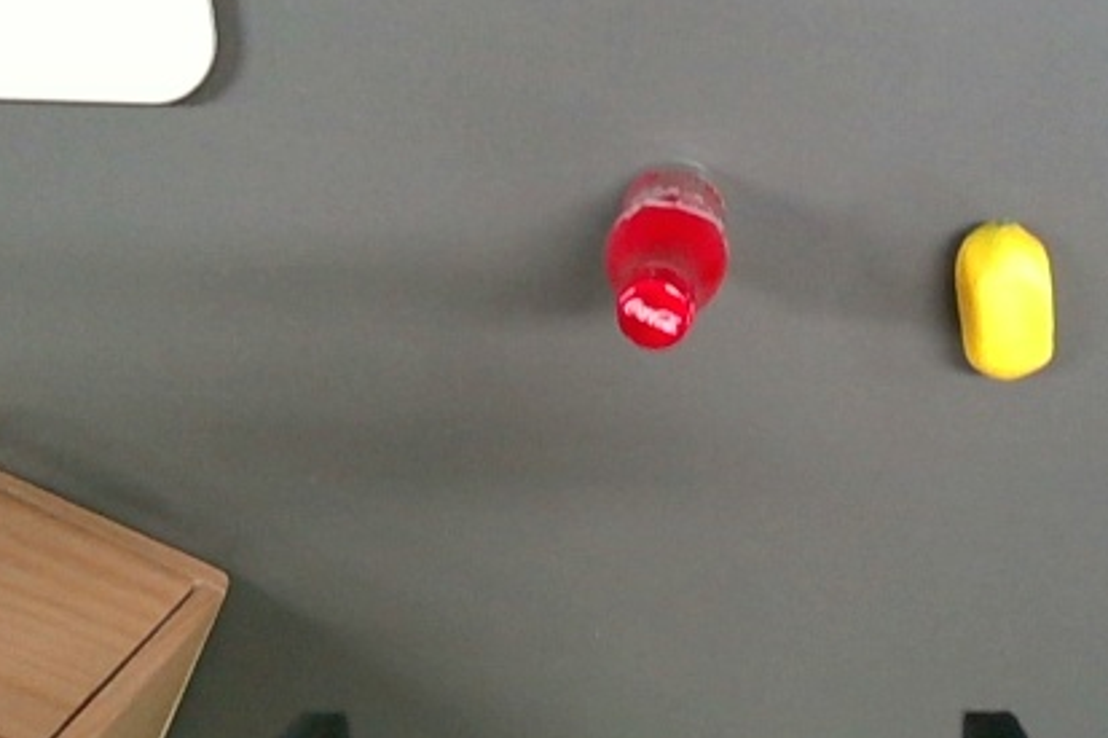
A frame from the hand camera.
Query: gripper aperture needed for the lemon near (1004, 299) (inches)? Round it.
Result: about 2 in
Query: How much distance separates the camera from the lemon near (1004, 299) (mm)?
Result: about 506 mm
